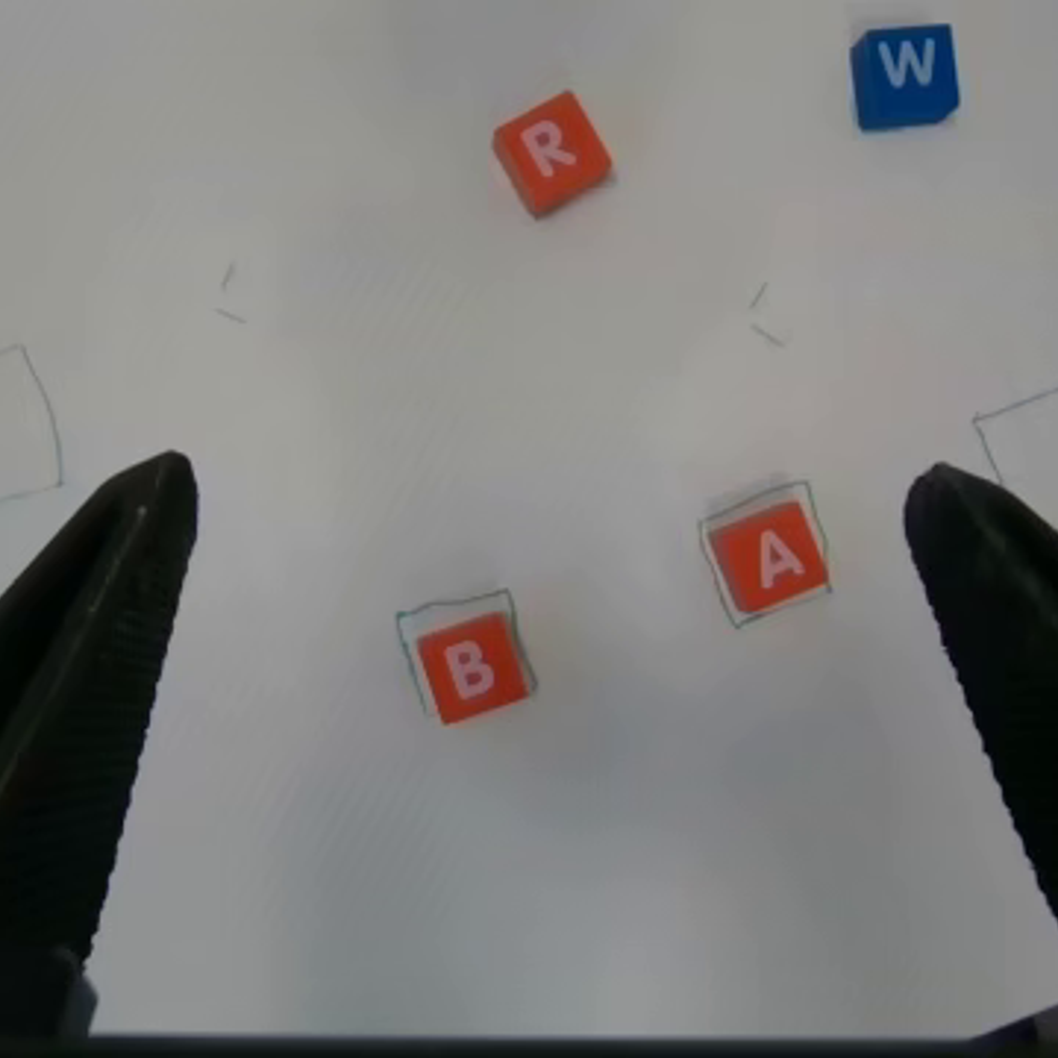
Q1. How wide should I open the fingers to get around the block near column 551, row 148?
1. 13.1 centimeters 2. 26.4 centimeters 3. 6.5 centimeters 4. 3.2 centimeters
A1. 4. 3.2 centimeters

Q2. How far from the camera would you say the block near column 551, row 148 is?
1. 31.5 centimeters 2. 16.0 centimeters 3. 22.4 centimeters 4. 11.4 centimeters
A2. 1. 31.5 centimeters

